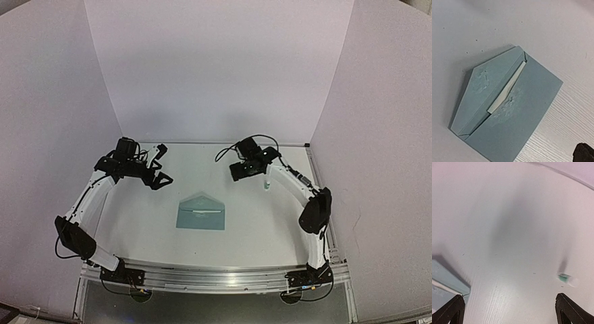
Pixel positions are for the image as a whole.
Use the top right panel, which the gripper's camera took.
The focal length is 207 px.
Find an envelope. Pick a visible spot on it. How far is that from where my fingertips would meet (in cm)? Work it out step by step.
Where the fingertips would meet: at (486, 158), depth ≈ 9.3 cm
Envelope: at (524, 114), depth ≈ 38.3 cm
Forward = object depth − fingertip depth = 38.3 − 9.3 = 29.0 cm
Right of the fingertips ≈ 7.3 cm
Down from the fingertips ≈ 6.8 cm
Total distance = √(forward² + right² + down²) = √(29.0² + 7.3² + 6.8²) = 30.7 cm
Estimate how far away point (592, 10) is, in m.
0.535
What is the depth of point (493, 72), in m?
0.408
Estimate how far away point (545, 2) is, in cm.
51.0
